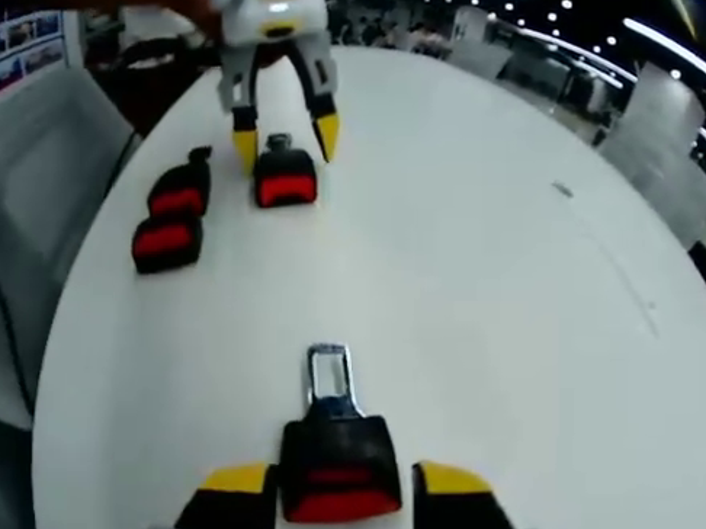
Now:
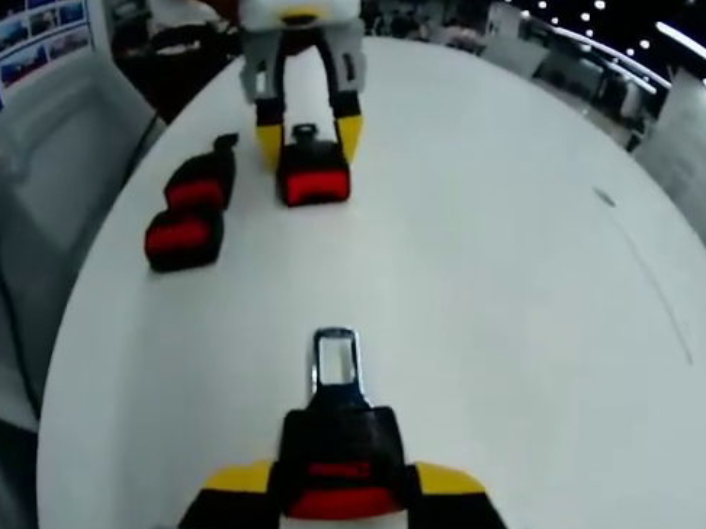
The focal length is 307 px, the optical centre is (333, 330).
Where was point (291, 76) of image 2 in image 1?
[262, 87]
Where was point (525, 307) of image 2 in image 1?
[489, 292]
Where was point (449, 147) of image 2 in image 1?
[415, 149]
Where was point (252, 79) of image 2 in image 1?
[228, 90]
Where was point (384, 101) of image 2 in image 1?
[356, 105]
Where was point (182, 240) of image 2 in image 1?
[166, 244]
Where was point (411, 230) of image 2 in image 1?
[379, 228]
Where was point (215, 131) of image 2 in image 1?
[190, 143]
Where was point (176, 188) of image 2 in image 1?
[157, 197]
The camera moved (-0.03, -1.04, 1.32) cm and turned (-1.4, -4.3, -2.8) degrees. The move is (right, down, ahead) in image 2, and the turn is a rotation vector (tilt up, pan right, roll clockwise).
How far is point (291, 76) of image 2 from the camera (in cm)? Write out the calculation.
Match in image 1: (262, 87)
Lens distortion: too large to triangulate
Estimated depth ≈ 44.7 cm
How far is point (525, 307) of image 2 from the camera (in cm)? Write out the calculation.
Match in image 1: (489, 292)
Lens distortion: too large to triangulate
Estimated depth ≈ 17.8 cm
